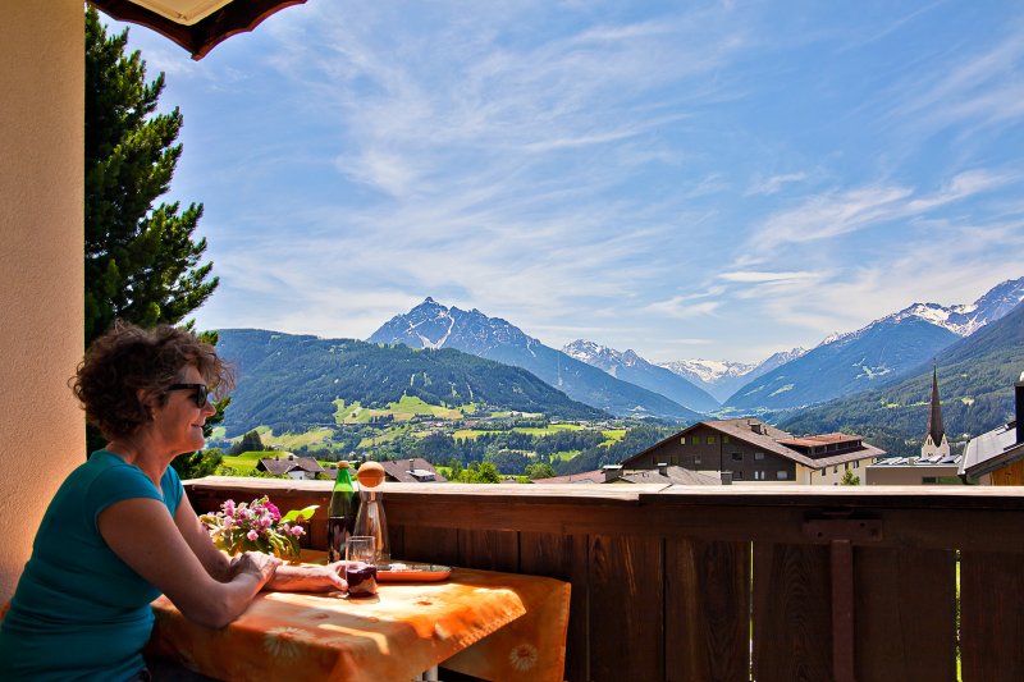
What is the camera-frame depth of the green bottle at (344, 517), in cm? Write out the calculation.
Opposite edges: (348, 463), (330, 561)
Real size across the line of sight ≈ 25.3 cm
Size in pixels = √((348 - 330)² + (561 - 463)²) = 100 px
Focal length ≈ 810 px
Depth = focal length × real size / size in pixels = 810 × 25.3 / 100 = 204.9 cm
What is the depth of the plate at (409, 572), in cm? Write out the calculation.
Opposite edges: (376, 572), (451, 572)
Real size across the line of sight ≈ 16.4 cm
Size in pixels = 451 - 376 = 75 px
Depth = focal length × real size / size in pixels = 810 × 16.4 / 75 = 177.1 cm
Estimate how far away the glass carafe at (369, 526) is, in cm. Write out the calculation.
Opposite edges: (370, 488), (378, 566)
Real size across the line of sight ≈ 19.4 cm
Size in pixels = √((378 - 370)² + (566 - 488)²) = 78 px
Depth = focal length × real size / size in pixels = 810 × 19.4 / 78 = 201.5 cm
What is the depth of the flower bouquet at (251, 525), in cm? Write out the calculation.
Opposite edges: (198, 518), (305, 527)
Real size across the line of sight ≈ 25.8 cm
Size in pixels = √((305 - 198)² + (527 - 518)²) = 107 px
Depth = focal length × real size / size in pixels = 810 × 25.8 / 107 = 195.3 cm
